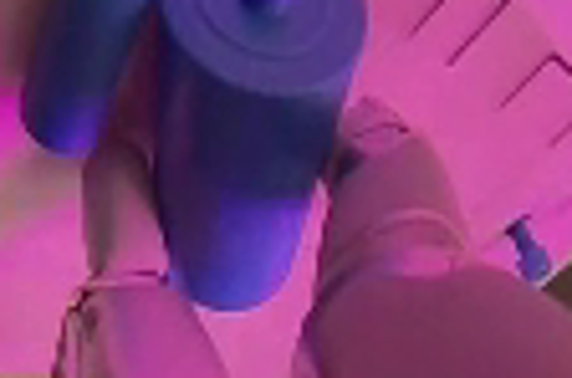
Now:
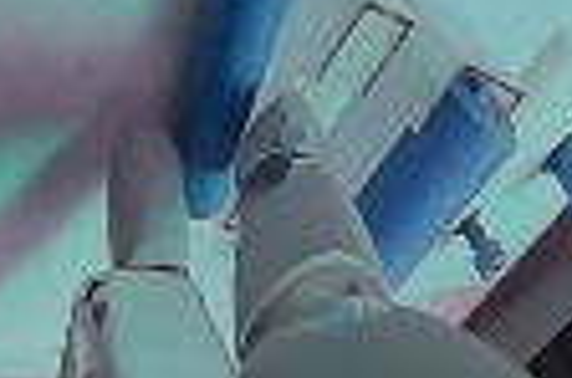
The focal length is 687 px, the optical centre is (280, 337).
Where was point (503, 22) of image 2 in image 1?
out of view
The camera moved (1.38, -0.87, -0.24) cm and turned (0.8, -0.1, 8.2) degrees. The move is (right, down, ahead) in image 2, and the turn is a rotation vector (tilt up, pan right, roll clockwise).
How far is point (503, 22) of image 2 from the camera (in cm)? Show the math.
Match in image 1: out of view, so can't triangulate
Estimated depth: about 17.9 cm
